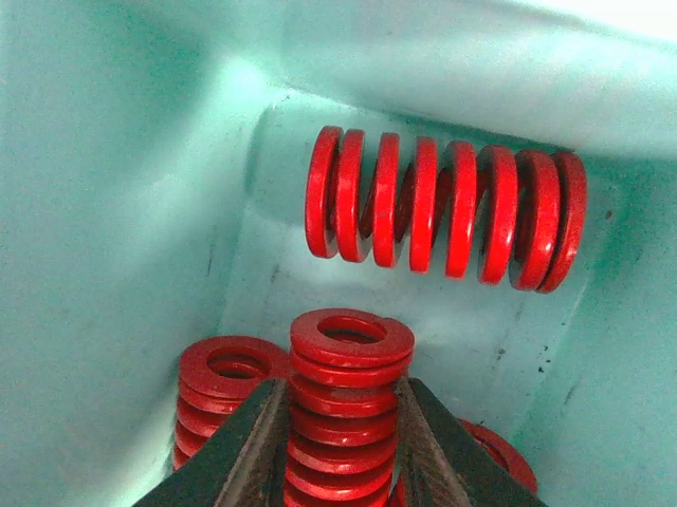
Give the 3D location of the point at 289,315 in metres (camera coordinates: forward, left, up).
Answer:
(0.120, 0.014, -0.017)

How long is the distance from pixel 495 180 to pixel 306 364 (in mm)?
54

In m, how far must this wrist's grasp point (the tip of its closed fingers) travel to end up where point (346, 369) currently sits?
0.02

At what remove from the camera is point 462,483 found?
2.21 inches

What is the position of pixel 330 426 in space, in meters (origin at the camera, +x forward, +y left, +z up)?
(0.085, 0.001, -0.035)

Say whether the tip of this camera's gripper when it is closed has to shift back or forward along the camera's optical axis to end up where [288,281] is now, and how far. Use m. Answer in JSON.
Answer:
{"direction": "forward", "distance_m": 0.023}

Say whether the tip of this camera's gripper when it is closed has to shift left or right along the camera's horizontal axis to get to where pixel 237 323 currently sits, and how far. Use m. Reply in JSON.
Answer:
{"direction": "left", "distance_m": 0.030}

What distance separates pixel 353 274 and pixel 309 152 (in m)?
0.03

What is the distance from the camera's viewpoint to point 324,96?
0.339 feet

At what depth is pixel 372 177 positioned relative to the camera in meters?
0.09

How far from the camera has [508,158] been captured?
87 millimetres

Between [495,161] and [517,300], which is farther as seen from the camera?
[517,300]

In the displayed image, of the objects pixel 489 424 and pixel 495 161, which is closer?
pixel 495 161

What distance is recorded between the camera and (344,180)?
83 mm

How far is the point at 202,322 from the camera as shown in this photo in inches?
4.70

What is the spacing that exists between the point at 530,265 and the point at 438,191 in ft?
0.08

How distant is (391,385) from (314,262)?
4.0 cm

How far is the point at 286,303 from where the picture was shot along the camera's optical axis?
4.71 inches

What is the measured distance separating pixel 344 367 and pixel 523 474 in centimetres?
5.8

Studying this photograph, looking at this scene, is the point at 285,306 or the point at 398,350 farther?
the point at 285,306

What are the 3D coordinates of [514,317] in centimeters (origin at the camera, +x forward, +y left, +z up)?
(10.9, -4.7, -1.6)

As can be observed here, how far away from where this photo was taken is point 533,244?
0.274 ft

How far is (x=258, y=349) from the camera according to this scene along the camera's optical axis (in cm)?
10.9

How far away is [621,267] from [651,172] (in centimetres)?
2.2

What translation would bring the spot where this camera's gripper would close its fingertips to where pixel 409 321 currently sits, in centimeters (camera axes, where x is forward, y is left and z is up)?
(1.9, -1.9, 1.7)
